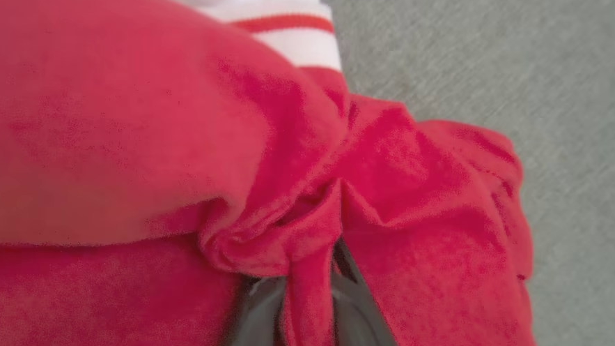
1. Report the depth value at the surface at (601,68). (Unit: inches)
6.1
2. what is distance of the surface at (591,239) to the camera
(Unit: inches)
5.9
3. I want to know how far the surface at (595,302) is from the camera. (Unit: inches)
5.9
